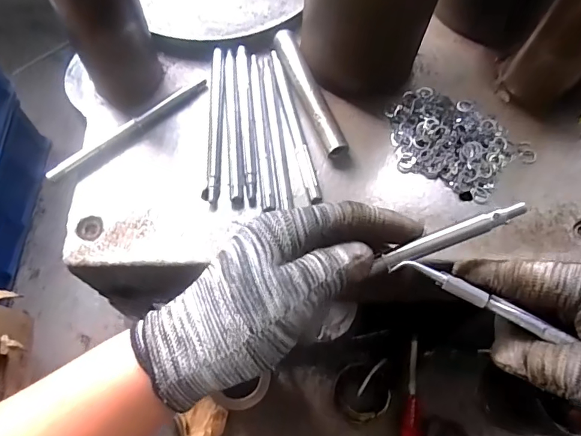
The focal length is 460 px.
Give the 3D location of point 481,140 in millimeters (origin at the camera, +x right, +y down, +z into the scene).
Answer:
(172, -70, 418)

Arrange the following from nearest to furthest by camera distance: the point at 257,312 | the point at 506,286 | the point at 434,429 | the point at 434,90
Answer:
1. the point at 257,312
2. the point at 506,286
3. the point at 434,90
4. the point at 434,429

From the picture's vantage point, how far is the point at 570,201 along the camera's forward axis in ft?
1.341

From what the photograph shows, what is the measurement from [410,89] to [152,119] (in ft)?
0.807

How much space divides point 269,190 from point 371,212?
14.1 cm

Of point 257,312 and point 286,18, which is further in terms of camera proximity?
point 286,18

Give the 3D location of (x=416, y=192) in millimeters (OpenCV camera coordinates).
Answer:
(111, -22, 408)

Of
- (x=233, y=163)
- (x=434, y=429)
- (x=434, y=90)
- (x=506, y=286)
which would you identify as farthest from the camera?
(x=434, y=429)

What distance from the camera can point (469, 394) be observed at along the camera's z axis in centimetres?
74.6

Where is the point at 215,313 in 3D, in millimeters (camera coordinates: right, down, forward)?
(-38, 49, 237)

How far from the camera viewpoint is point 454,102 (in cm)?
44.8

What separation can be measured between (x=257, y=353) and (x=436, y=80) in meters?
0.343

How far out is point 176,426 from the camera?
0.706m

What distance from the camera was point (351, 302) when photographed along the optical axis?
753 mm

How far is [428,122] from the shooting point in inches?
16.51

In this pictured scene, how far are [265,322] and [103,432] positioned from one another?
0.322 ft

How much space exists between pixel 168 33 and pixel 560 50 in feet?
1.166

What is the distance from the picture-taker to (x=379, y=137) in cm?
42.9

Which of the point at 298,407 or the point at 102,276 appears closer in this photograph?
the point at 102,276

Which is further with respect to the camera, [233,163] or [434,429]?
[434,429]

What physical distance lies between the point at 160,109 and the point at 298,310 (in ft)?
0.876

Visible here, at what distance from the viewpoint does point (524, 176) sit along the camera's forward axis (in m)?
0.416

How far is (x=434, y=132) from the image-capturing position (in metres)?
0.414
